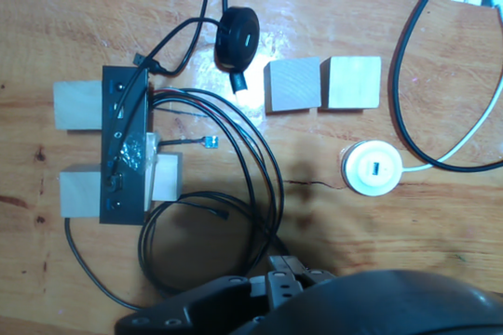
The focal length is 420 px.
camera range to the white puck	0.45 m
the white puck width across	0.06 m
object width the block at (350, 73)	0.05 m
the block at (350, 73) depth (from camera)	0.41 m
